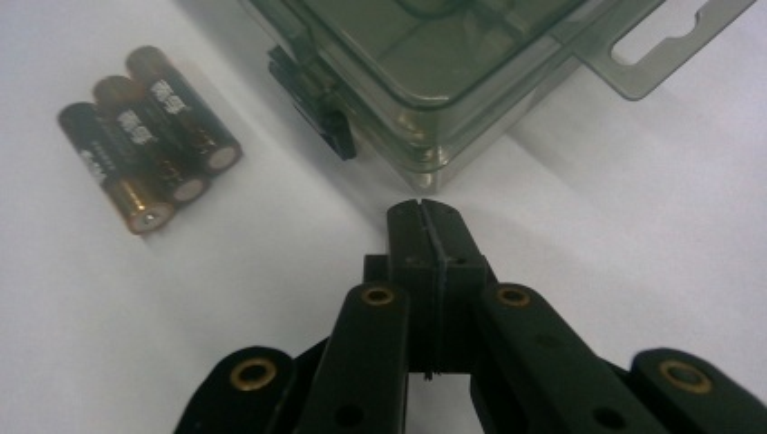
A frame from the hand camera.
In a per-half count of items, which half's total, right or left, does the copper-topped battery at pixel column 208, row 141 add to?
Left.
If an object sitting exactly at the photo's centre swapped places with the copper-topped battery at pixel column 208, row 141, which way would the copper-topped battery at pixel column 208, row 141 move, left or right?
Right.
